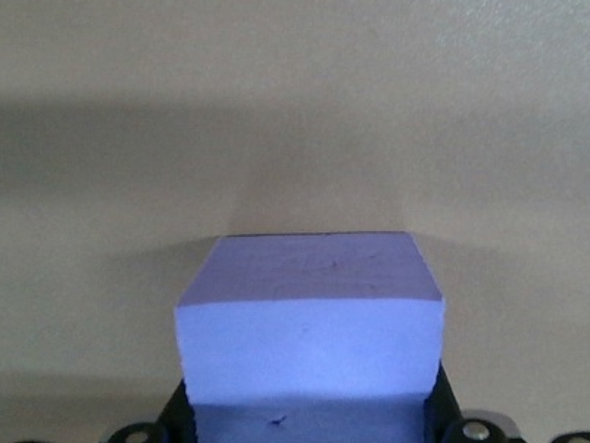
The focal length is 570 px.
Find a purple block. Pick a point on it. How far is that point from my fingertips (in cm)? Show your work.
Where the fingertips would meet: at (317, 379), depth ~ 16.4 cm
Purple block: at (311, 334), depth ~ 12.0 cm
Ahead = object depth - fingertip depth = 12.0 - 16.4 = -4.4 cm
Right of the fingertips ~ 0.2 cm
Down from the fingertips ~ -2.5 cm
Distance = sqrt(ahead**2 + right**2 + down**2) = sqrt((-4.4)**2 + 0.2**2 + (-2.5)**2) = 5.1 cm
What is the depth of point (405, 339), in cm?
12.2
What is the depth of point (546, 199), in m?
0.182
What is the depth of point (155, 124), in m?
0.172
